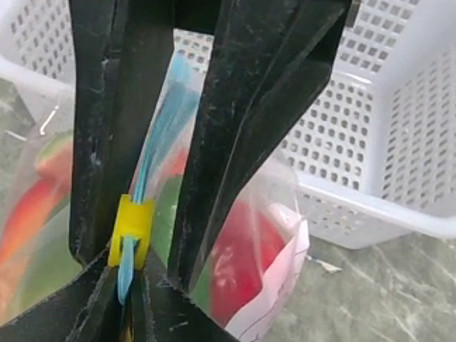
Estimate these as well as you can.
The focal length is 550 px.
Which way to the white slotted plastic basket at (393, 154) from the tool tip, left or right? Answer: right
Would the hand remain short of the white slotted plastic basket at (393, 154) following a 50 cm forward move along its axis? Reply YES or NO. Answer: NO.
